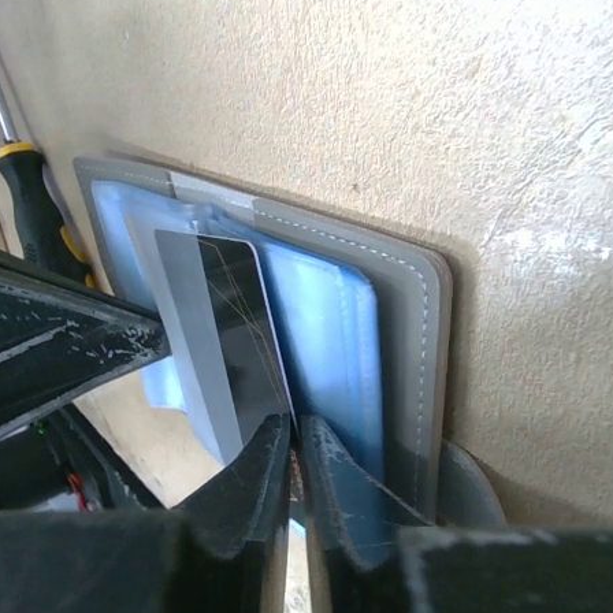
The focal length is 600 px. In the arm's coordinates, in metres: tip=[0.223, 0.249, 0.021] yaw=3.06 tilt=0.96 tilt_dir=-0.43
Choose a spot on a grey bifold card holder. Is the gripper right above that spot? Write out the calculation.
Grey bifold card holder: pixel (402, 267)
Where the gripper would land: (337, 412)
Error right in the picture ≈ 0.023 m
Error up in the picture ≈ 0.052 m
Picture right, in the arm's axes = (cos(yaw), sin(yaw)) = (cos(3.06), sin(3.06)) = (-0.997, 0.082)
Picture up, in the arm's axes = (-sin(yaw), cos(yaw)) = (-0.082, -0.997)
Move = error right * picture right + error up * picture up = 0.023 * (-0.997, 0.082) + 0.052 * (-0.082, -0.997) = (-0.027, -0.050) m
New position = tip + move = (0.223, 0.249) + (-0.027, -0.050) = (0.196, 0.199) m
Length of the move = sqrt((-0.027)^2 + (-0.050)^2) = 0.057 m
Lined up (within 0.02 m)? 0.057 >= 0.02, so no
